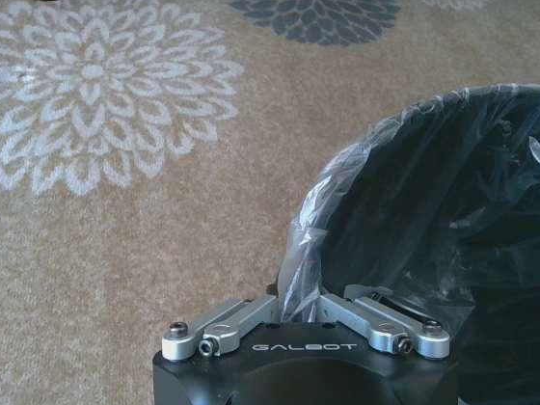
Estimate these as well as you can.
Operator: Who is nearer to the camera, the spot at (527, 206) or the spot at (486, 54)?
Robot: The spot at (527, 206)
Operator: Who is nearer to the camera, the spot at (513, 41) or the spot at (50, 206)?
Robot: The spot at (50, 206)
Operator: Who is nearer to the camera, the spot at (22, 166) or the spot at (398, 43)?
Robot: The spot at (22, 166)
